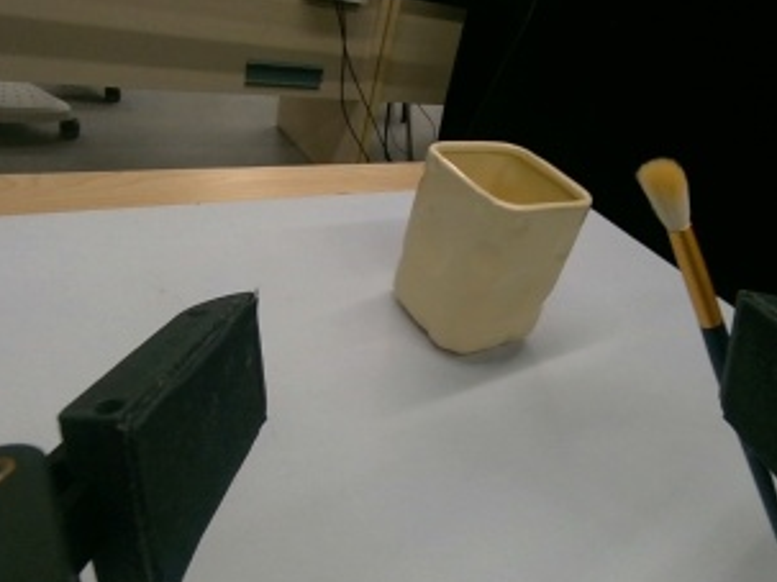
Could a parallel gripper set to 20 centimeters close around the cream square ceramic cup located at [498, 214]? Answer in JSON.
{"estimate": true}

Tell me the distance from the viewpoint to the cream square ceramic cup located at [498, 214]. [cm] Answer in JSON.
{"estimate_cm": 28.6}

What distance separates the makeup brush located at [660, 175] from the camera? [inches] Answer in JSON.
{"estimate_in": 6.1}

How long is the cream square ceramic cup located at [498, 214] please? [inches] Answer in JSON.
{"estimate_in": 5.5}

